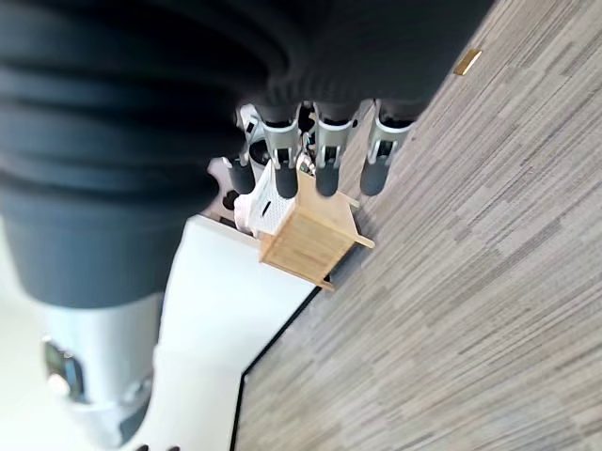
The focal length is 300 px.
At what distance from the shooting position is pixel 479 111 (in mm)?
1029

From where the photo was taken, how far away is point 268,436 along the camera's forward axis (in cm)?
143.9

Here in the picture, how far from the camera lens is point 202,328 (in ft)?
5.773

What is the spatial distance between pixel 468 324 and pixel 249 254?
3.163 ft

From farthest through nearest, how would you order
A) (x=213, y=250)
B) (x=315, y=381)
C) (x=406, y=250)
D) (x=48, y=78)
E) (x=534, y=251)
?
(x=213, y=250) → (x=315, y=381) → (x=406, y=250) → (x=534, y=251) → (x=48, y=78)

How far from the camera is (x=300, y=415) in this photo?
1.264m

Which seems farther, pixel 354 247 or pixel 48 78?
pixel 354 247

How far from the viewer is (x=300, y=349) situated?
1479 millimetres

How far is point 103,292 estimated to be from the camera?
63 mm

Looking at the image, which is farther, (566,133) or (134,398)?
(566,133)

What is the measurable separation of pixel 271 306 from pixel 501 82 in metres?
1.374

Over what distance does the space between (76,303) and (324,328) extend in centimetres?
137.8

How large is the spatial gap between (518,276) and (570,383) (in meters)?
0.241

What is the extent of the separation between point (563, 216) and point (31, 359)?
211.0 centimetres

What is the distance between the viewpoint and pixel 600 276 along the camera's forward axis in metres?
0.557

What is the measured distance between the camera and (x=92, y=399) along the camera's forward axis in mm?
73

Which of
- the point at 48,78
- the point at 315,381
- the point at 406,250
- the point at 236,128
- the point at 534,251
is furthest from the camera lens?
the point at 315,381

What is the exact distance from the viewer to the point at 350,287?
1305 mm

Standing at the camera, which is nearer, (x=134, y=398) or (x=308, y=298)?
(x=134, y=398)

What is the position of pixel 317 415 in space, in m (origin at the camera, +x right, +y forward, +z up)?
(0.120, 1.167, -0.690)

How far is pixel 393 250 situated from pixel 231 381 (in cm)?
139.5

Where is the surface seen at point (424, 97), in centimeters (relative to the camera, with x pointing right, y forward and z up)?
(4.0, 8.6, 4.1)

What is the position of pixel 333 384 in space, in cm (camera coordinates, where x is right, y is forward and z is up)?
(18.0, 115.0, -56.1)
